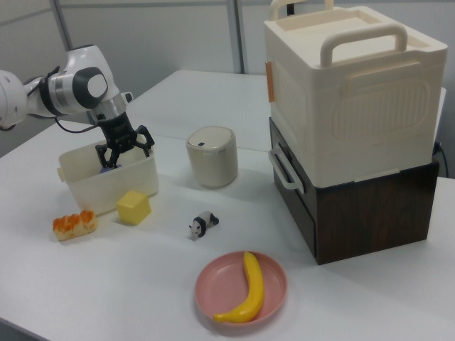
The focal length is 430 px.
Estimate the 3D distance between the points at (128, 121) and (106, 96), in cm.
9.6
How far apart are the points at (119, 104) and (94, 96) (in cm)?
11.4
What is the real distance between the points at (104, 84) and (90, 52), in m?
0.080
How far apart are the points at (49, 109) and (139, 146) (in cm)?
26.0
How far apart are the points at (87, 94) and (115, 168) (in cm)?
25.6
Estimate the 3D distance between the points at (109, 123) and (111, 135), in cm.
3.2
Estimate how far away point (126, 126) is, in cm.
111.8
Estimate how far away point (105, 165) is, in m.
1.142
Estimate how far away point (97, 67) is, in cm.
102.2
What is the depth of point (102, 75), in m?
1.009
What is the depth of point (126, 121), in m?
1.117
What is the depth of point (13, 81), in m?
0.767
